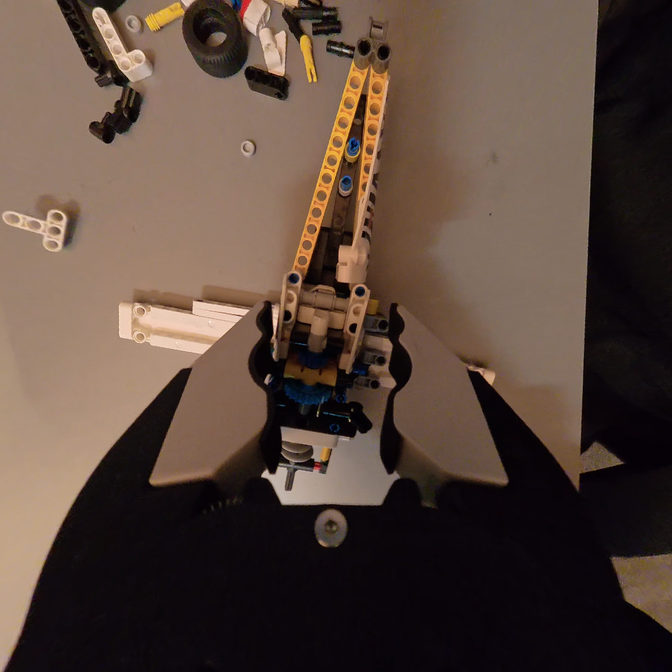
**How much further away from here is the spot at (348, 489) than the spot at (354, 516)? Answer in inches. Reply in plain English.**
Something like 5.8 inches.

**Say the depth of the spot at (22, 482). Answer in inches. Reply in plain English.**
Around 7.4 inches.

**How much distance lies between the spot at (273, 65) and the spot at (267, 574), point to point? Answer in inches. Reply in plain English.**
roughly 8.7 inches

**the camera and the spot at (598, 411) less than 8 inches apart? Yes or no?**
no

